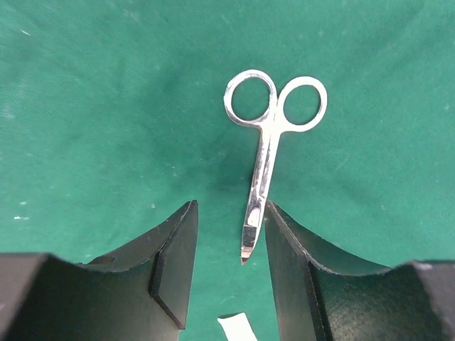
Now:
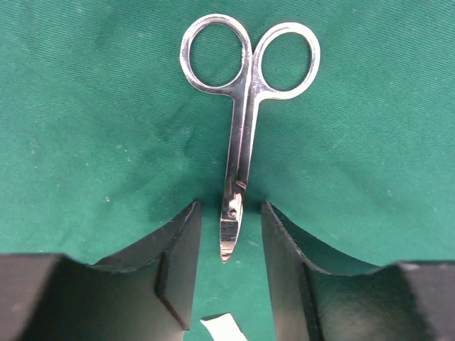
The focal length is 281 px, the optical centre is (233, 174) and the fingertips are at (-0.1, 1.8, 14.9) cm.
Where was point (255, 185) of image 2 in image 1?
[274, 198]
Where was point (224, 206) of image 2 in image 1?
[247, 214]
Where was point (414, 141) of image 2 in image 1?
[401, 166]
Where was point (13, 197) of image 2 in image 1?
[79, 201]
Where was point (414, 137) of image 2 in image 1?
[401, 163]
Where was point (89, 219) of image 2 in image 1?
[136, 221]
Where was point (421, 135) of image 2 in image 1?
[407, 161]
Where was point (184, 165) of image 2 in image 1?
[218, 179]
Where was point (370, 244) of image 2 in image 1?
[367, 253]
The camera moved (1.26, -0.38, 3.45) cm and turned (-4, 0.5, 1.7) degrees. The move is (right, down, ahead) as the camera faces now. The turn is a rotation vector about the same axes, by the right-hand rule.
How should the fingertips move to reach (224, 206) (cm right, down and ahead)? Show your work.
Match in image 1: (247, 214)
Lens distortion: small
Without the rotation = (247, 214) rotated by (4, -0.5, -1.7) degrees = (245, 194)
Shift in x = 245 − 224 = 21 px
Pixels from centre = 245 − 233 = 12 px
Depth = (focal length × move right − pixels from centre × move ahead) / shift = (281 × 1.26 − 12 × 3.45) / 21 = (354.06 − 41.4) / 21 = 312.66 / 21 = 14.9 cm
Right of the camera = (x − centre x) × depth / focal length = (224 − 233) × 14.9 / 281 = -0.5 cm
Down from the camera = (y − centre y) × depth / focal length = (206 − 174) × 14.9 / 281 = 1.7 cm
From the fingertips = (right, down, depth) − fingertips = (-0.5, 1.7, 14.9) − (-0.1, 1.8, 14.9) = (-0.4, -0.1, 0.0) cm
Between the fingers? yes
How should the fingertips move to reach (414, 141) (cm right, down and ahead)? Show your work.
Match in image 1: (401, 166)
Lens distortion: small
Without the rotation = (401, 166) rotated by (4, -0.5, -1.7) degrees = (398, 141)
Shift in x = 398 − 414 = -16 px
Pixels from centre = 398 − 233 = 165 px
Depth = (focal length × move right − pixels from centre × move ahead) / shift = (281 × 1.26 − 165 × 3.45) / (-16) = (354.06 − 569.25) / (-16) = -215.19 / (-16) = 13.4 cm
Right of the camera ≈ 8.8 cm
Down from the camera ≈ -1.6 cm
From the fingertips = (right, down, depth) − fingertips = (8.8, -1.6, 13.4) − (-0.1, 1.8, 14.9) = (8.9, -3.4, -1.5) cm
Between the fingers? no
